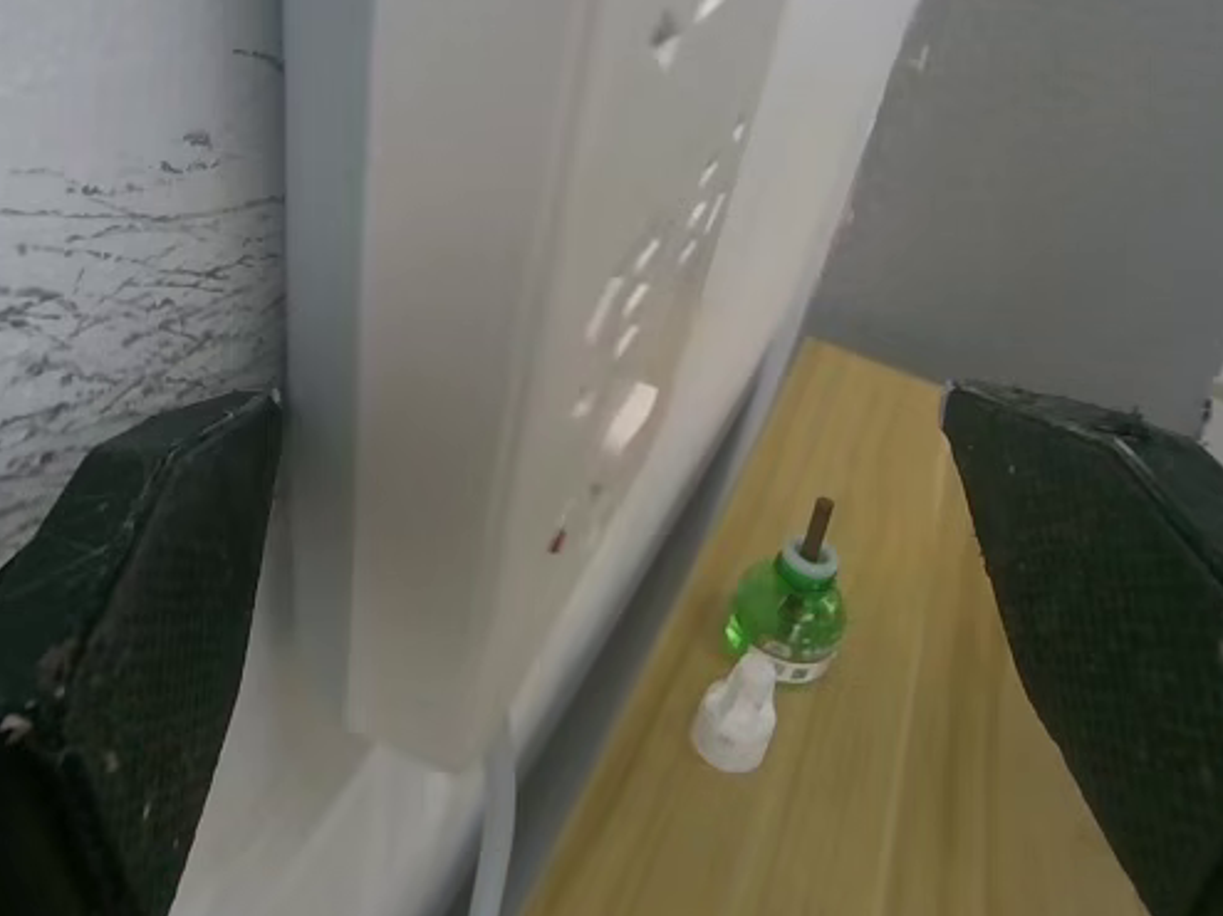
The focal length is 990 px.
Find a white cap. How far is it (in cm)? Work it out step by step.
Position in the image: (731, 716)
Edges: (717, 767), (762, 655)
Size in the image = √((762 - 717)² + (767 - 655)²) = 121 px
True size ≈ 3.9 cm
Depth = focal length · true size / size in the image = 990 · 3.9 / 121 = 31.9 cm
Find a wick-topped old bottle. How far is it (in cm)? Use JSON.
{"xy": [788, 612], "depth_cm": 35.7}
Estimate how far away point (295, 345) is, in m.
0.10
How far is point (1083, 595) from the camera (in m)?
0.08
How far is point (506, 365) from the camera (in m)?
0.09
